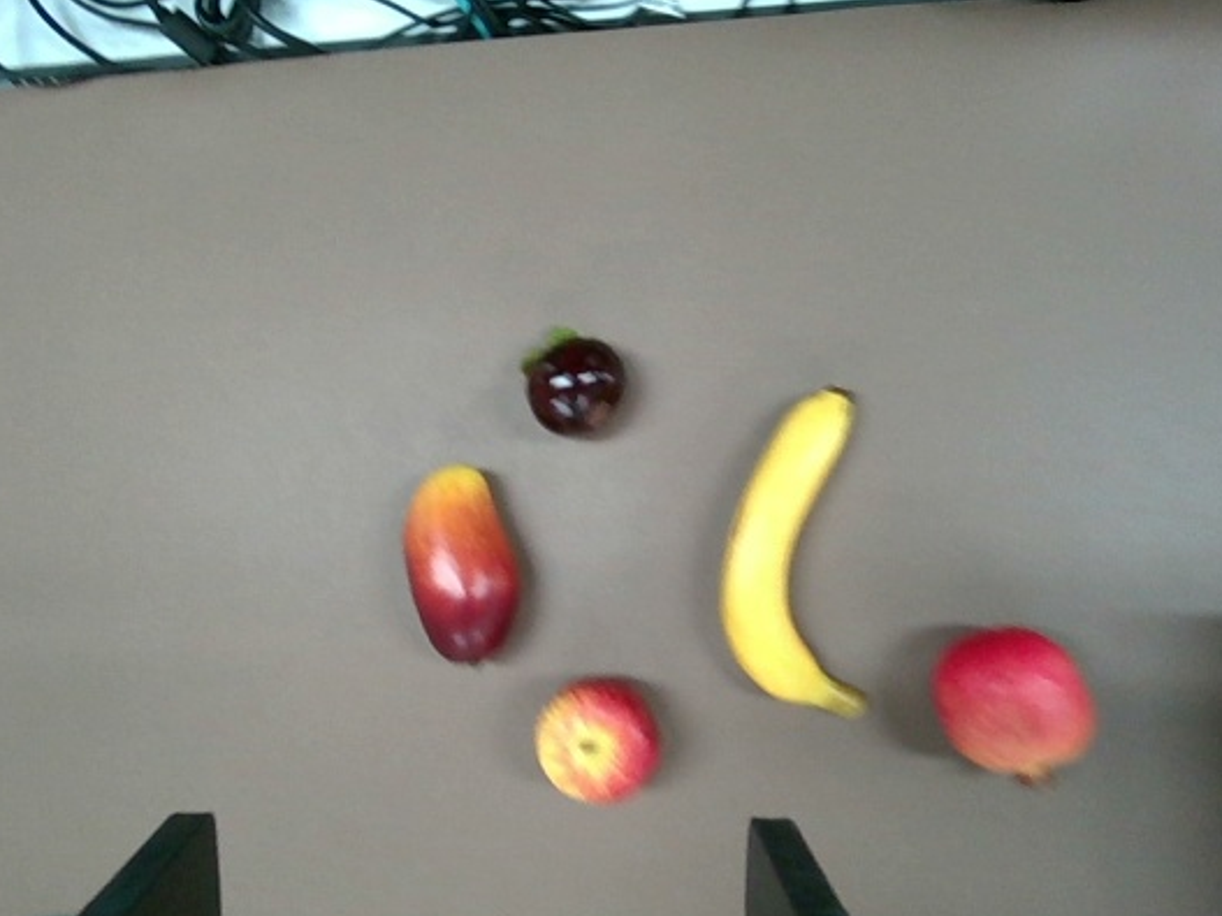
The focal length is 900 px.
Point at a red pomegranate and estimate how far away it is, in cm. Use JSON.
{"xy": [1012, 699], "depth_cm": 45.7}
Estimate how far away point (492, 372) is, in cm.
58.1
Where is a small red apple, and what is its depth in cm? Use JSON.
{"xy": [594, 729], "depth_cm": 50.9}
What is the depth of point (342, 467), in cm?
60.2
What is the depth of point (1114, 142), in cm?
51.0
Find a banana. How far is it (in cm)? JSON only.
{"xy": [766, 641], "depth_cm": 51.3}
